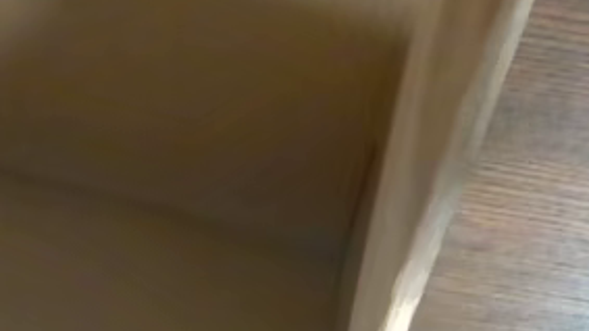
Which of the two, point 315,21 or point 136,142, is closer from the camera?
point 315,21

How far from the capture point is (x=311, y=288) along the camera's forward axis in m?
0.208

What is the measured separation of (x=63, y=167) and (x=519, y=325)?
0.159 meters

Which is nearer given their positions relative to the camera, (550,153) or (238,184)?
(550,153)

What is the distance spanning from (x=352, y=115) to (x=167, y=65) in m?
0.056

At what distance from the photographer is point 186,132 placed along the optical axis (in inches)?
8.31

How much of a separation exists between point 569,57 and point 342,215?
81 millimetres

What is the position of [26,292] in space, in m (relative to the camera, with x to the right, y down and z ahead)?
(-0.072, 0.035, 0.185)

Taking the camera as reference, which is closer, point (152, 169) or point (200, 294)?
point (200, 294)

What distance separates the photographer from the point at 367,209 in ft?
0.650

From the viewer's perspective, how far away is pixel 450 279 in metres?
0.217

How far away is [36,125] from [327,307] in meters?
0.108

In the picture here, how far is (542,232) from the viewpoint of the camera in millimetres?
204

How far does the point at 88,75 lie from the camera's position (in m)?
0.209

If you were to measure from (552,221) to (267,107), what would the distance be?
0.093 meters

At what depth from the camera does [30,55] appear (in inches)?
8.27

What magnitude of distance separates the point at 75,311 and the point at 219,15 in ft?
0.296

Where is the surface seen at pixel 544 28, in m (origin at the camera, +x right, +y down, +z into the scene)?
(0.067, -0.037, 0.180)

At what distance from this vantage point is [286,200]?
8.44 inches

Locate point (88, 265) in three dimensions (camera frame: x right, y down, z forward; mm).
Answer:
(-59, 29, 197)

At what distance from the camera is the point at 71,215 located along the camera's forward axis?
0.215 m
